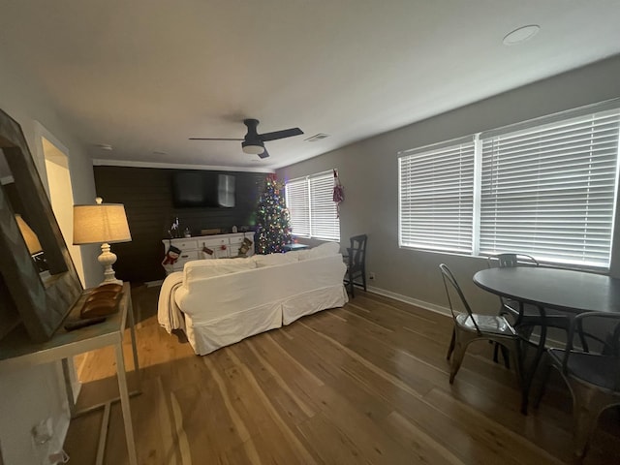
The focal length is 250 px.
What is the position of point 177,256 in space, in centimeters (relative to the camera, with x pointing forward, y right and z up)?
(503, -270, -48)

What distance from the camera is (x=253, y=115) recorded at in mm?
2854

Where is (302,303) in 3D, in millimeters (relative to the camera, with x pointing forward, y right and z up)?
(3170, -93, -916)

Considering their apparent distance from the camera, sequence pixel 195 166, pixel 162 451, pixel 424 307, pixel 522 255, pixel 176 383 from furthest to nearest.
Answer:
pixel 195 166
pixel 424 307
pixel 522 255
pixel 176 383
pixel 162 451

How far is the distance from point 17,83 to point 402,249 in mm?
4143

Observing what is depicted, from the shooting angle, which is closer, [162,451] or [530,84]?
[162,451]

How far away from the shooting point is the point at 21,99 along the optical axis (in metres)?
1.75

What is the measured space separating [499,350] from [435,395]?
0.96 m

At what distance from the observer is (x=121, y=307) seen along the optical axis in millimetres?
1465

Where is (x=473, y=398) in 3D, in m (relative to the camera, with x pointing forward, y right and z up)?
(1.79, 1.19, -1.21)

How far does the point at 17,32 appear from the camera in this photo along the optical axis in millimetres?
1438

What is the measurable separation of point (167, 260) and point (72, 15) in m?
4.29

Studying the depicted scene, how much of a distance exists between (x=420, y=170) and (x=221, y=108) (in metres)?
2.62

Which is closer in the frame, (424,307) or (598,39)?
(598,39)

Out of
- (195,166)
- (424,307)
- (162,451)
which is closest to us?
(162,451)

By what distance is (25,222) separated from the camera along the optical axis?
1280mm

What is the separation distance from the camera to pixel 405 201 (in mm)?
3600

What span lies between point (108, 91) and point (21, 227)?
158 centimetres

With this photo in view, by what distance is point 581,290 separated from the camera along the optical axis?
1.67 m

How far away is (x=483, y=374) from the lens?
204cm

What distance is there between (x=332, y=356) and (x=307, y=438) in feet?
2.88

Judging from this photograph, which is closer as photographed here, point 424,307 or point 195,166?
point 424,307

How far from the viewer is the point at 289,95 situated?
2418 mm
